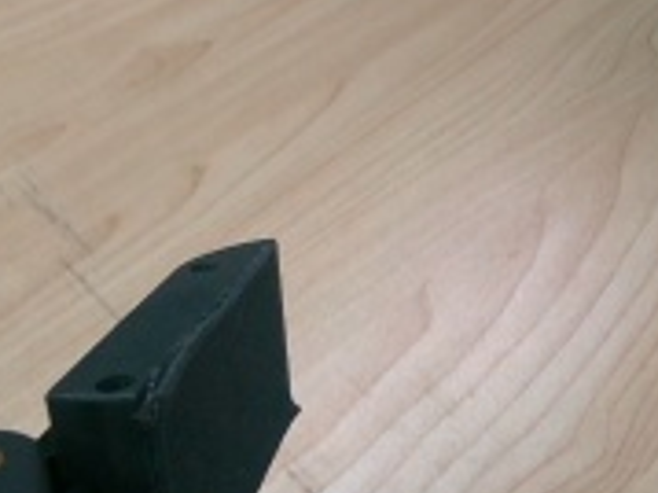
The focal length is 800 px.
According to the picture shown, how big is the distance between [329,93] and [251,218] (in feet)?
0.219

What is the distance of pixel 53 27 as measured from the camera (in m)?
0.366

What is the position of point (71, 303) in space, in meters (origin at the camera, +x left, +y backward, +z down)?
(0.075, -0.257, 0.017)

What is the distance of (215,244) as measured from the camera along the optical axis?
264 millimetres

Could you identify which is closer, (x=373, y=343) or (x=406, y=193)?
(x=373, y=343)

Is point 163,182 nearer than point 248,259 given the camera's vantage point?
No

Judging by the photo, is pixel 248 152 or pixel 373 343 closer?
pixel 373 343

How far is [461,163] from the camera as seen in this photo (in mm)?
271

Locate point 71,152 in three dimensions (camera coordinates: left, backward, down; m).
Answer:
(0.088, -0.306, -0.032)

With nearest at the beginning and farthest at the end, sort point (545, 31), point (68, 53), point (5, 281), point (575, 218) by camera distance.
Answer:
point (575, 218)
point (5, 281)
point (545, 31)
point (68, 53)

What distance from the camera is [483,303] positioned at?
23.0 cm

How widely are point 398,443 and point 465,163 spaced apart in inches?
4.20

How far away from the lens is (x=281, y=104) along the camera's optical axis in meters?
0.308

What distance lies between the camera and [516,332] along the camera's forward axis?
0.724 feet

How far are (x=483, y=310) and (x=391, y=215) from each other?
4.9cm

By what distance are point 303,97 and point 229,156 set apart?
0.126 feet

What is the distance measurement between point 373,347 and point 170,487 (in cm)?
15.4

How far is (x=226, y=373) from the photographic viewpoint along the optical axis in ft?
0.288

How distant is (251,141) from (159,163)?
0.105 feet

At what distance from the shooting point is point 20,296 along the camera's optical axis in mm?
263

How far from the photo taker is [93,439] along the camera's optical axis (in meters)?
0.074

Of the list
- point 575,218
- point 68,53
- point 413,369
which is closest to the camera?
point 413,369

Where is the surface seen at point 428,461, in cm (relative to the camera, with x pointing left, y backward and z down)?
(-2.5, -20.0, 5.5)
